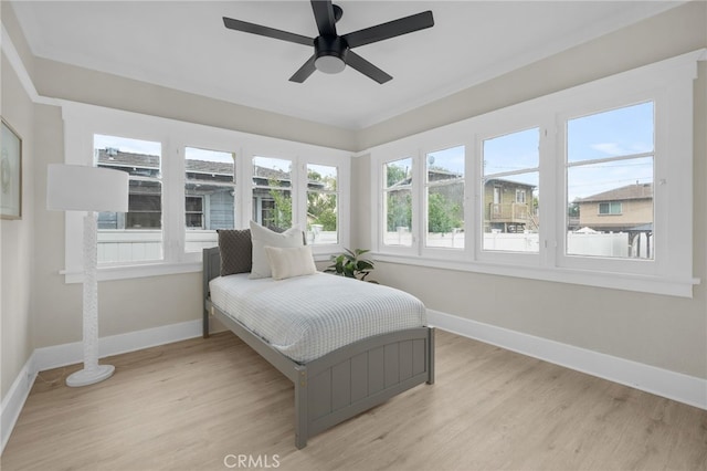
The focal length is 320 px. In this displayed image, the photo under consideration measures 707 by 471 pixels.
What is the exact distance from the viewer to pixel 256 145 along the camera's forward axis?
375 cm

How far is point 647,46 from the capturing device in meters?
2.22

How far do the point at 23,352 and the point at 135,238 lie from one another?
1.14 meters

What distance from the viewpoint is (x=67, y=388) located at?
7.50ft

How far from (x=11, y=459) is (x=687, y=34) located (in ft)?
15.1

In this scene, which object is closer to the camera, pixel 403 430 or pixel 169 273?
pixel 403 430

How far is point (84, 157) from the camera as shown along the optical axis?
277cm

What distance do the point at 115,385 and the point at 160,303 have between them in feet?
3.06

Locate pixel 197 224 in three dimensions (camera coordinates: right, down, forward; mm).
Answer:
(-1662, -112, 3371)

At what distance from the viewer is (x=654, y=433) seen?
1.78 m

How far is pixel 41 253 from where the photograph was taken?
8.55 ft

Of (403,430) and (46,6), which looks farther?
(46,6)

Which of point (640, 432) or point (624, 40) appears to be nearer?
point (640, 432)

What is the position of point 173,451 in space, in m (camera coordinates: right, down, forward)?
(-0.93, 1.12, 1.65)

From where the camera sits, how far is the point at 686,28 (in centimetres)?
207

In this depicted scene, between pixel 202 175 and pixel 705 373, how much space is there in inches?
172

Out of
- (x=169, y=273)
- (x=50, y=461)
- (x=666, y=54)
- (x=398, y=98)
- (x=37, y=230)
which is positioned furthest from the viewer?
(x=398, y=98)

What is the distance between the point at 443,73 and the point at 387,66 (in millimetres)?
588

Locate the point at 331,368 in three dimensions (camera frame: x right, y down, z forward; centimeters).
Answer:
(-12, 75, 179)

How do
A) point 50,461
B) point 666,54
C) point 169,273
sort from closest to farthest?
point 50,461, point 666,54, point 169,273

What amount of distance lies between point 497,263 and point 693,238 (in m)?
1.32

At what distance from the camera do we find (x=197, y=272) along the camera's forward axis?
11.0 feet

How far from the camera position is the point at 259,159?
3.80m
